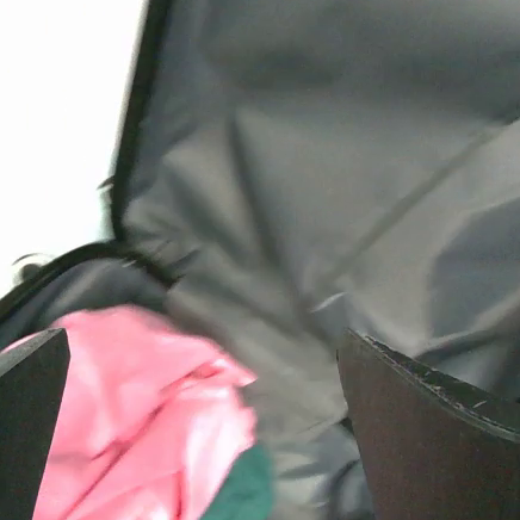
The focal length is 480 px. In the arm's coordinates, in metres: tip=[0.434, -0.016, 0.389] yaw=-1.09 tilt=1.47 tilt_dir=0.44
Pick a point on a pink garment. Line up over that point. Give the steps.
Pink garment: pixel (154, 428)
Spot straight below the gripper: (94, 469)
Error right in the picture ~ 0.039 m
Error up in the picture ~ 0.032 m
Picture right, in the arm's axes = (cos(yaw), sin(yaw)) = (cos(-1.09), sin(-1.09)) = (0.462, -0.887)
Picture up, in the arm's axes = (-sin(yaw), cos(yaw)) = (0.887, 0.462)
Move = error right * picture right + error up * picture up = 0.039 * (0.462, -0.887) + 0.032 * (0.887, 0.462) = (0.046, -0.020) m
Target = tip + move = (0.434, -0.016) + (0.046, -0.020) = (0.480, -0.036) m
Distance to move = sqrt(0.046**2 + (-0.020)**2) = 0.050 m
Lined up before moving (within 0.02 m)? 0.050 >= 0.02, so no
